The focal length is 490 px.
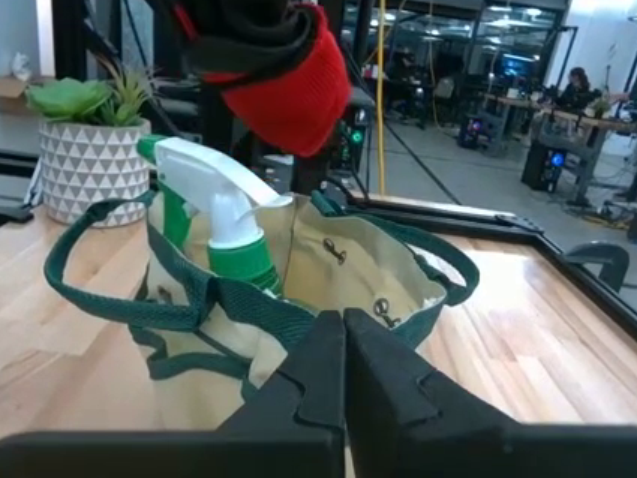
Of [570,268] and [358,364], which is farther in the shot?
[570,268]

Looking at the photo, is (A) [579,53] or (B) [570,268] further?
(A) [579,53]

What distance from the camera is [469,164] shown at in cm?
595.4

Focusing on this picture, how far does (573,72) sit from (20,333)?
587.9 cm

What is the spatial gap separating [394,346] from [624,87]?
5.937 metres

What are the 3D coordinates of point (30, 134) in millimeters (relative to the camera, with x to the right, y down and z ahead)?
(-2582, -941, 4215)

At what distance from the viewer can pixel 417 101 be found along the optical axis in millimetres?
6103

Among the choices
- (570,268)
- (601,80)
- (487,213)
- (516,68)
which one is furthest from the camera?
(516,68)

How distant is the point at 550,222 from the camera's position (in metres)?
4.283

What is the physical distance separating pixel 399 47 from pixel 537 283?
5.777 metres

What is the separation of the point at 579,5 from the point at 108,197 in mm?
5915

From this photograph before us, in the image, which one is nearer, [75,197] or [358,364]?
[358,364]

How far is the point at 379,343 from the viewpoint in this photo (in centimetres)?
8.6

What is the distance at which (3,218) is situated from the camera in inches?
22.36

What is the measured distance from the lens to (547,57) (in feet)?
17.509

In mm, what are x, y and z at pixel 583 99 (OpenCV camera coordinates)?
(2734, -1439, 5135)

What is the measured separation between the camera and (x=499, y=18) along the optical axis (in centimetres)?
549.0

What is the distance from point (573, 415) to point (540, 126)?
230.21 inches

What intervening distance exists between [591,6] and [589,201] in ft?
6.570

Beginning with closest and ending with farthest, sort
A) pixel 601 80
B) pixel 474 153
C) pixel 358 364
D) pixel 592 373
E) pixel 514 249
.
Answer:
1. pixel 358 364
2. pixel 592 373
3. pixel 514 249
4. pixel 601 80
5. pixel 474 153

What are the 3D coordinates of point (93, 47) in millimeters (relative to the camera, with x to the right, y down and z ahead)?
(-316, -269, 666)

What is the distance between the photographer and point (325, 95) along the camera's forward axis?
0.269 meters

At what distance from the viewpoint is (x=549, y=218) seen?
4.437 m
